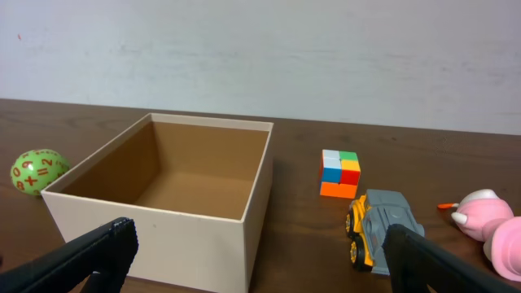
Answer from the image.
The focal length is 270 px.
Relative to the green ball, the truck is on the right in the image.
The move from the colour cube @ 339,166 to the box @ 177,176 in camera left/right, up/down and forward/back is 24 centimetres left, 2 centimetres down and 6 centimetres forward.
Pushing the truck to the box @ 177,176 moves it, in depth from the camera, farther
